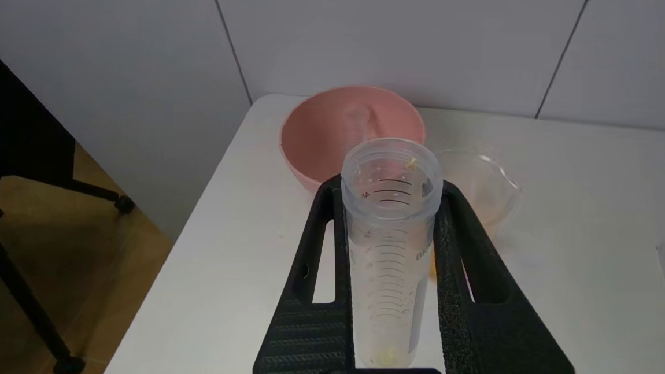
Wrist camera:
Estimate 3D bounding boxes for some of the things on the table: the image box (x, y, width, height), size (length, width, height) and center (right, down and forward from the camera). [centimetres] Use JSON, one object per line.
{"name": "pink bowl", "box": [280, 86, 145, 106], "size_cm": [14.8, 11.8, 7.4], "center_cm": [1.6, -4.1, 42.7]}

